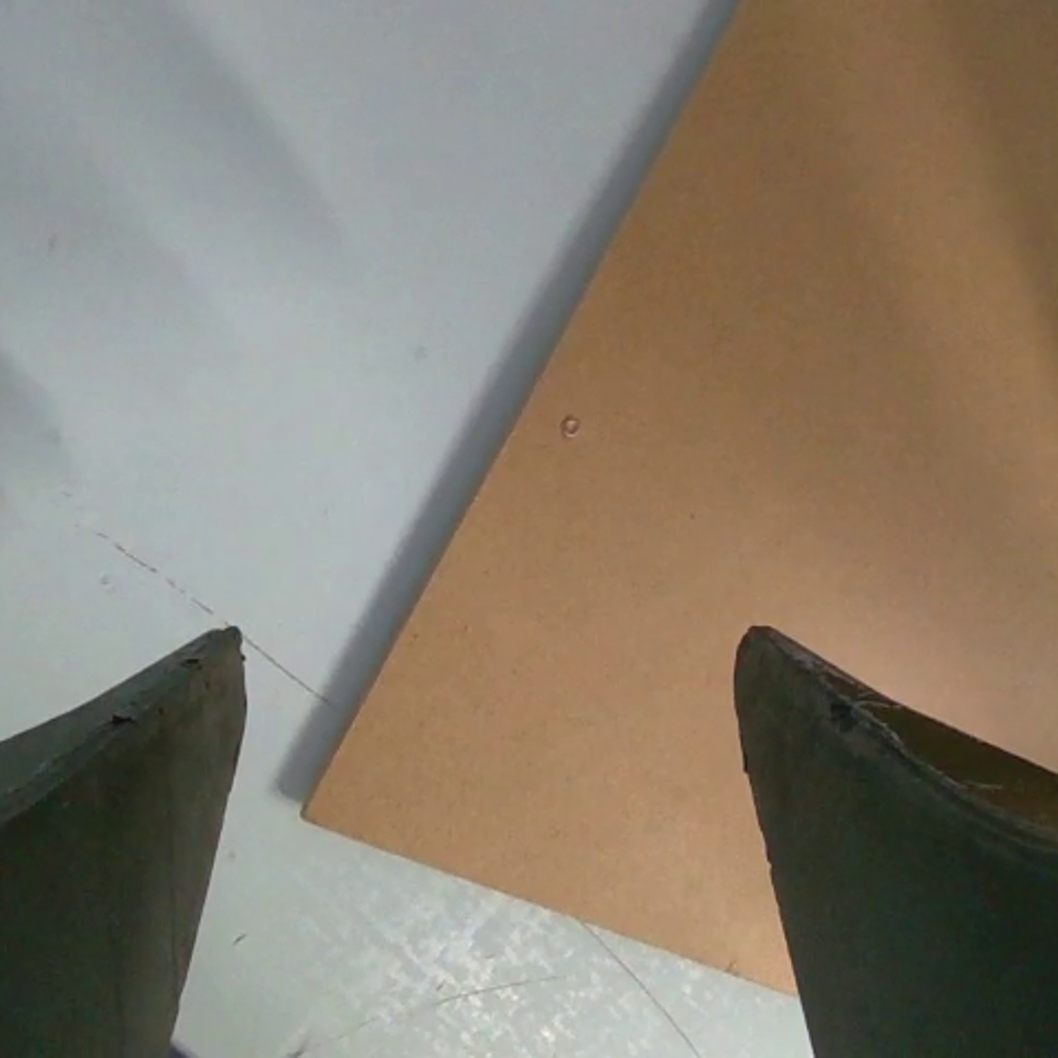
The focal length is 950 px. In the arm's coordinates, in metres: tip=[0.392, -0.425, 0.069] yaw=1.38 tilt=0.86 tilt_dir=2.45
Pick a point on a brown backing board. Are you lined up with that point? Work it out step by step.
Brown backing board: pixel (953, 325)
Going straight down, the gripper lands at: (360, 590)
Gap right in the picture ≈ 0.177 m
Gap up in the picture ≈ 0.060 m
Picture right, in the arm's axes = (cos(yaw), sin(yaw)) = (cos(1.38), sin(1.38)) = (0.190, 0.982)
Picture up, in the arm's axes = (-sin(yaw), cos(yaw)) = (-0.982, 0.190)
Move = gap right × picture right + gap up × picture up = 0.177 × (0.190, 0.982) + 0.060 × (-0.982, 0.190) = (-0.025, 0.185) m
New position = tip + move = (0.392, -0.425) + (-0.025, 0.185) = (0.367, -0.240) m
Distance to move = √((-0.025)² + 0.185²) = 0.187 m
Lined up (within 0.02 m)? 0.187 ≥ 0.02, so no
